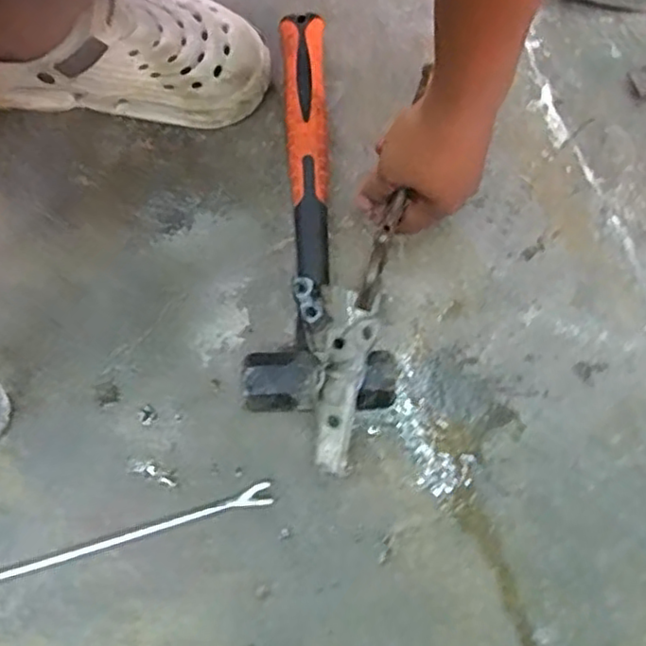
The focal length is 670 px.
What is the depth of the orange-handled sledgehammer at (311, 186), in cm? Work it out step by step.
Opposite edges: (299, 14), (299, 408)
Physical size across the view ≈ 36.6 cm
Apparent size = 408 − 14 = 394 px
Depth = focal length × physical size ÷ apparent size = 670 × 36.6 ÷ 394 = 62.2 cm
